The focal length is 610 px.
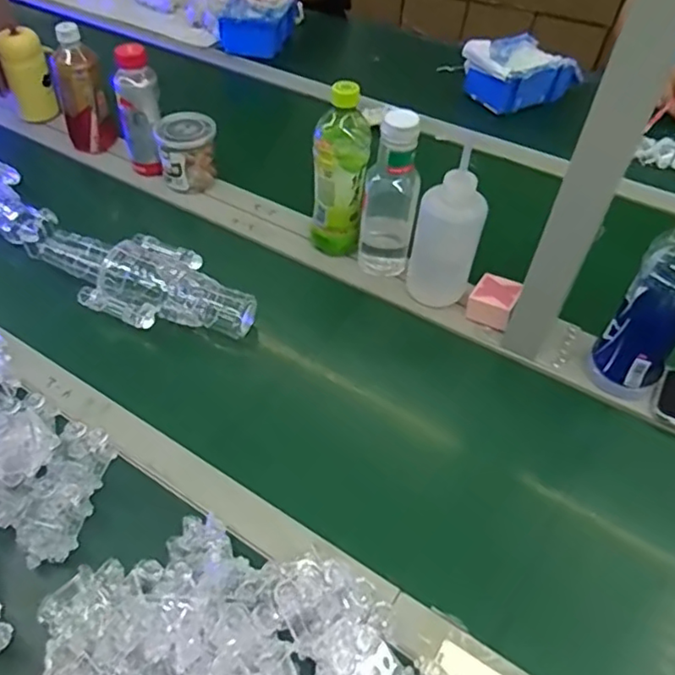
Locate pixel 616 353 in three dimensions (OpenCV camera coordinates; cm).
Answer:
(28.2, 1.6, 64.1)

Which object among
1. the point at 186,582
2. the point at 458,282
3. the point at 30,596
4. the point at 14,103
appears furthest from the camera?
the point at 14,103

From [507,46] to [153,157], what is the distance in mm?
640

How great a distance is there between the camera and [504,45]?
41.64 inches

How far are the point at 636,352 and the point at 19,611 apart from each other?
2.044 ft

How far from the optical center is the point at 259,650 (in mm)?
429

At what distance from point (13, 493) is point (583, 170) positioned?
0.577m

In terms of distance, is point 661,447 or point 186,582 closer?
point 186,582

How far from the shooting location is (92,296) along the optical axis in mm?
676

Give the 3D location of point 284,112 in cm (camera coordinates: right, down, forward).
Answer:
(-12.6, -52.9, 140.6)

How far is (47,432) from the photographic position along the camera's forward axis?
54.1 cm

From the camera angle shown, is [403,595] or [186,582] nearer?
[186,582]

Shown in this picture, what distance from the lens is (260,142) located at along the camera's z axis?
143.5 centimetres

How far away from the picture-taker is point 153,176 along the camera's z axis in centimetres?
88.3

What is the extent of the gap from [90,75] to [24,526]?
2.101 feet

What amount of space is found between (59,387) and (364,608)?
387mm

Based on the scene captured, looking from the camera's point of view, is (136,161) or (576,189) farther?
(136,161)

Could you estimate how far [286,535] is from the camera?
0.600 meters

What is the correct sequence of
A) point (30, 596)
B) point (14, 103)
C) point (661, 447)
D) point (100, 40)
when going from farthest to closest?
point (14, 103) > point (100, 40) > point (661, 447) > point (30, 596)

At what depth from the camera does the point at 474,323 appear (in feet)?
2.389

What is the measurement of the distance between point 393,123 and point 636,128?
22.6 cm

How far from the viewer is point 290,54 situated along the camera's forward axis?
4.288 feet

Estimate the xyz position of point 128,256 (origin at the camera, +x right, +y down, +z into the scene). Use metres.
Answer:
(-0.244, -0.095, 0.690)
